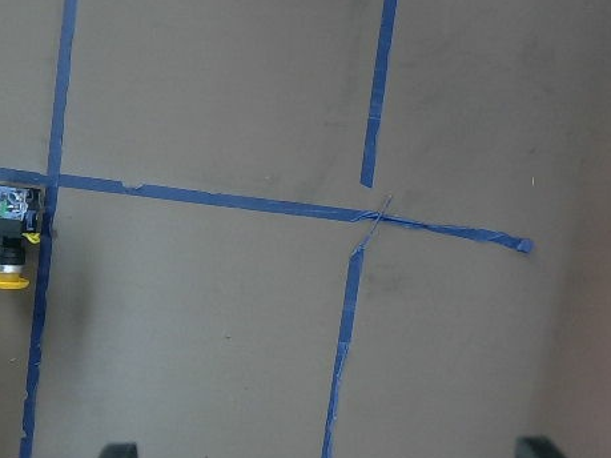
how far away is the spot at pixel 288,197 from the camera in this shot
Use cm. Close to 48.1cm.
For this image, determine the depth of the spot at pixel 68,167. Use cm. The spot at pixel 68,167 sits about 47.3cm away.
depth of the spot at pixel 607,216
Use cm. The camera is 49.2cm from the spot at pixel 607,216.
